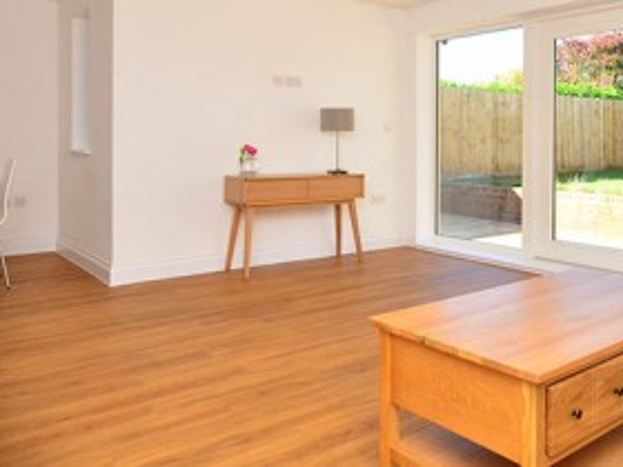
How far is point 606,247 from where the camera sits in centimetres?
490

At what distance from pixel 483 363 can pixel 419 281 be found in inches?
127

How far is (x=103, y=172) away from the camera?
5.29m

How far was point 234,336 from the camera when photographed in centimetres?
371

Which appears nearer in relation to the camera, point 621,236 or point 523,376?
point 523,376

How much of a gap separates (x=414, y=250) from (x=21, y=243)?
3352 mm

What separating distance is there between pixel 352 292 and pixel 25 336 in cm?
192

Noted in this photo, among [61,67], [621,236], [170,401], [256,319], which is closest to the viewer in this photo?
[170,401]

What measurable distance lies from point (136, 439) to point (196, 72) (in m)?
3.41

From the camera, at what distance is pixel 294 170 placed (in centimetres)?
588

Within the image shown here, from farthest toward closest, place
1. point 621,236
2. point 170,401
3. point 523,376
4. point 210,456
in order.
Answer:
point 621,236 → point 170,401 → point 210,456 → point 523,376

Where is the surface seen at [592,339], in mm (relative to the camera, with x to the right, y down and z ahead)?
(775, 291, 1935)

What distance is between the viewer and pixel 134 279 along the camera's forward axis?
518cm

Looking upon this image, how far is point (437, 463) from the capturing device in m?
2.04

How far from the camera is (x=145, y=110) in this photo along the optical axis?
5149 mm

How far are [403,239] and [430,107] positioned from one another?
121cm

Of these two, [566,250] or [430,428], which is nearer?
[430,428]

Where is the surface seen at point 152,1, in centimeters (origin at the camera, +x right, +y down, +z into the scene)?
(-107, -159, 509)

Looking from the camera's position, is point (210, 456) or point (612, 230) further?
point (612, 230)

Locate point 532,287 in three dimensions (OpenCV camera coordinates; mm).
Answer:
(809, 199, 2587)

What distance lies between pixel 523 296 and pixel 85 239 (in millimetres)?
4136

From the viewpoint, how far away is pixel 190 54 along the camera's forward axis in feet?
17.3

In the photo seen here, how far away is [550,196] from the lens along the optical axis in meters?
5.28
